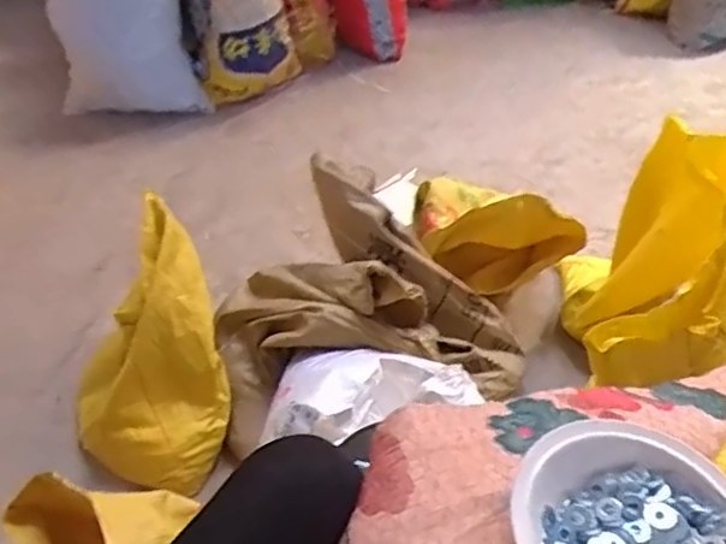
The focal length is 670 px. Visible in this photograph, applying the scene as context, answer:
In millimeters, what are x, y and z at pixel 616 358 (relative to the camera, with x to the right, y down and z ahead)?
(328, 111, 871)

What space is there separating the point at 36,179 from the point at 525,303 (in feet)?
3.204

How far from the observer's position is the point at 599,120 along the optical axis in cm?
194.0

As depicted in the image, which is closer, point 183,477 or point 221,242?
point 183,477

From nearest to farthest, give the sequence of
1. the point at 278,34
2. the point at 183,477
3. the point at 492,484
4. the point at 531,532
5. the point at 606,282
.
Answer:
the point at 531,532 → the point at 492,484 → the point at 183,477 → the point at 606,282 → the point at 278,34

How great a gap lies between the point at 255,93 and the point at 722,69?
151.3 centimetres

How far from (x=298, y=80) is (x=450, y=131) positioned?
42.8 centimetres

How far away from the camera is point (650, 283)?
1.177 metres

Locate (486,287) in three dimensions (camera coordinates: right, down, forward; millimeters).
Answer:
(238, 29, 1298)

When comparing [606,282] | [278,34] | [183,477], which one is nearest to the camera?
[183,477]

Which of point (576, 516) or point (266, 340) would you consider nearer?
point (576, 516)

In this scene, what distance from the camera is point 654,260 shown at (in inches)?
45.90

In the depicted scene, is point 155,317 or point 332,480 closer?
point 332,480

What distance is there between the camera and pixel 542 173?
1.666 meters

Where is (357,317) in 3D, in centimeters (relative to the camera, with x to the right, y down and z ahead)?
(-0.8, 6.8, 101.6)

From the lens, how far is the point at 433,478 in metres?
0.513

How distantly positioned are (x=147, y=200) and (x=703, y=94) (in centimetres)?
176.8

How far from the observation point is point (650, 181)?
115.2 centimetres

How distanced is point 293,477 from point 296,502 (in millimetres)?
19

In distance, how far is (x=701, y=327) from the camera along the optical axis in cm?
88.4

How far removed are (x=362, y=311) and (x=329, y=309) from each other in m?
0.049

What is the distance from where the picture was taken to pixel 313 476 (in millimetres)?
533

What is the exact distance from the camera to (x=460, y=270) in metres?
1.260
